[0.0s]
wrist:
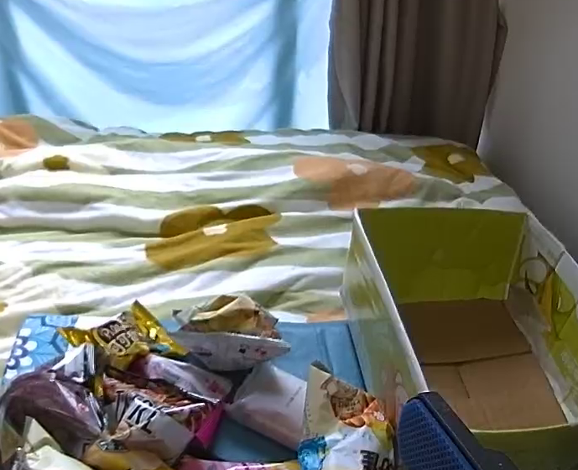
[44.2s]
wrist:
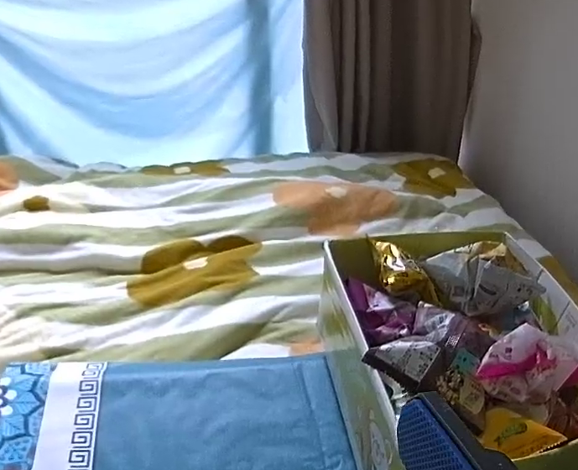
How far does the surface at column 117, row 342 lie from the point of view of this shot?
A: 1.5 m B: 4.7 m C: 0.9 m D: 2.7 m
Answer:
C
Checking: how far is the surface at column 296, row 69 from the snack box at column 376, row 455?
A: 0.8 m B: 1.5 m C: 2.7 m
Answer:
B
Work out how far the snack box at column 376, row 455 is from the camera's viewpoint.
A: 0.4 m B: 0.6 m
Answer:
A
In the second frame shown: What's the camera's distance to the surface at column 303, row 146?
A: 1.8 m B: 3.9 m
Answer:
A
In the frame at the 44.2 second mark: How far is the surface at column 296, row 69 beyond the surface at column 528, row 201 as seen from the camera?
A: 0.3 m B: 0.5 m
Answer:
A
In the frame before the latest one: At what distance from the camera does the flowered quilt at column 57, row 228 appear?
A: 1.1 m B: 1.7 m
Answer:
A
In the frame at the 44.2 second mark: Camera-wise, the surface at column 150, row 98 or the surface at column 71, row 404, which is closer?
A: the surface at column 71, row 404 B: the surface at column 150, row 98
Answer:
A
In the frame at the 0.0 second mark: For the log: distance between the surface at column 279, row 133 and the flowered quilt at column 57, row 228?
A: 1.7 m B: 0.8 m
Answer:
B
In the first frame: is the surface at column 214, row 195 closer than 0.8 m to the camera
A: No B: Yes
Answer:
A
